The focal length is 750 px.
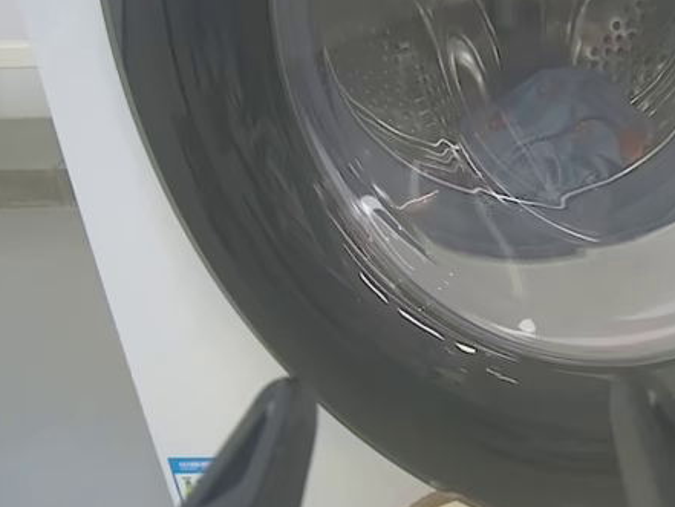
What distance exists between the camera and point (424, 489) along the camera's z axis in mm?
594

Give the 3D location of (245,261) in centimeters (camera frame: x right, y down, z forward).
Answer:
(-5.2, 0.5, 46.4)

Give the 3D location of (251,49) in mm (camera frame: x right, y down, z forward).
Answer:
(-45, -111, 427)

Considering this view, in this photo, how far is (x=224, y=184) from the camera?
1.474ft

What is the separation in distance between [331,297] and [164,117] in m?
0.138

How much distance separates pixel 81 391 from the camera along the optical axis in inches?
34.65

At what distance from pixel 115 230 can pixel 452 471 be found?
0.848 feet

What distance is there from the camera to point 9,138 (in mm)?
1304

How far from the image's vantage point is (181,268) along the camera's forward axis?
1.680 ft

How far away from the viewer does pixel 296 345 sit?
458 mm

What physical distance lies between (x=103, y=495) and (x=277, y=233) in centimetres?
42.4

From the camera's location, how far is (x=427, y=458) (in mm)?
421

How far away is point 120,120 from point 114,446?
436mm

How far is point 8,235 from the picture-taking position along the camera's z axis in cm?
121.0

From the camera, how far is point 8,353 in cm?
96.0

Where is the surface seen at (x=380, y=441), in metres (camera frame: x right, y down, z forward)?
(0.025, 0.109, 0.434)
